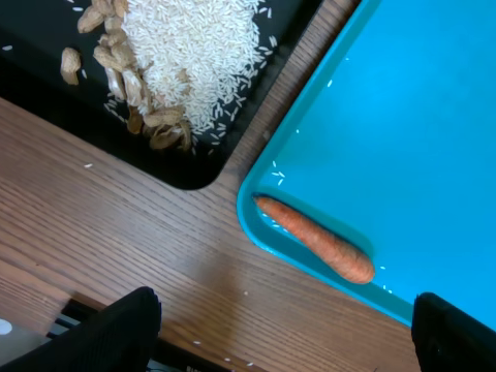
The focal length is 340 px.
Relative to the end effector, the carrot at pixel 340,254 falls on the right.
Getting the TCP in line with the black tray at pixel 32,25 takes 17.6 cm to the left and 7.1 cm up.
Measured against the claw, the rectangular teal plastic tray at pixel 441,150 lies right.
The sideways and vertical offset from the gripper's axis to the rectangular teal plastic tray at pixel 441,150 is 12.9 cm to the right and 2.4 cm down.
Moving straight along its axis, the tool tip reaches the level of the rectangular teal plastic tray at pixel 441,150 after 19.5 cm.
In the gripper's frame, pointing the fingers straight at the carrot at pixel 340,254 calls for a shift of 4.5 cm to the right and 10.6 cm down.
